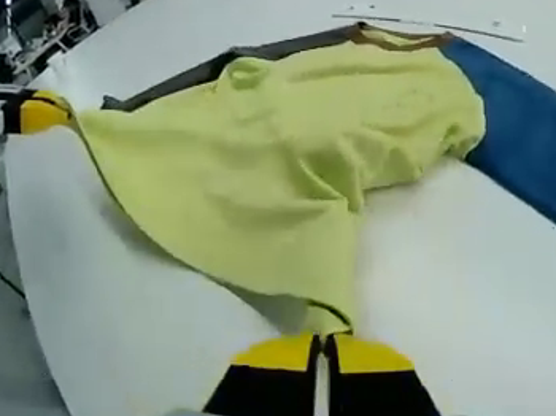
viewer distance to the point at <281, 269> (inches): 7.4
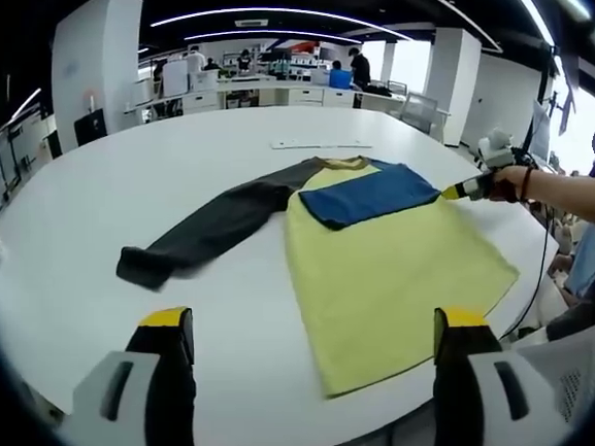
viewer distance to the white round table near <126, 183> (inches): 15.4
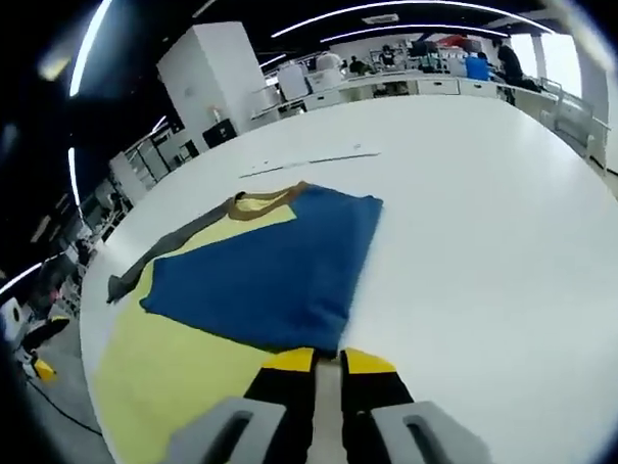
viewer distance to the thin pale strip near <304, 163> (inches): 14.5
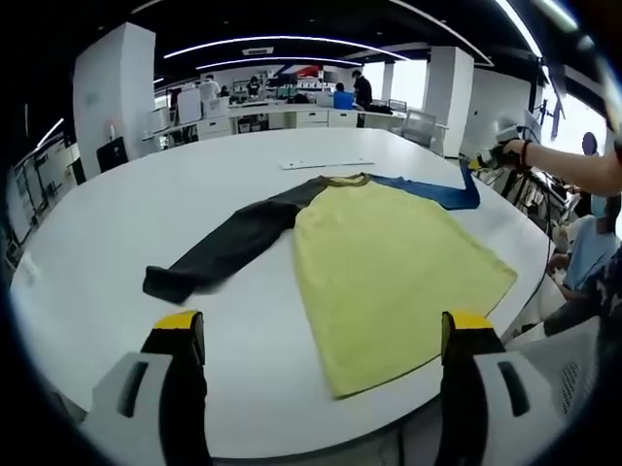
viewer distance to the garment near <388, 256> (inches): 11.8
